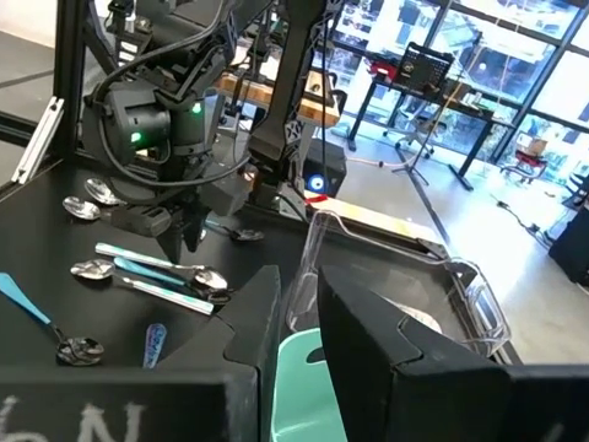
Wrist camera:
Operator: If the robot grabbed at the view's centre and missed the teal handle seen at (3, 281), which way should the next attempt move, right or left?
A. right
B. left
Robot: B.
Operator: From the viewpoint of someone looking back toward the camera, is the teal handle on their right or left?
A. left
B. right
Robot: B.
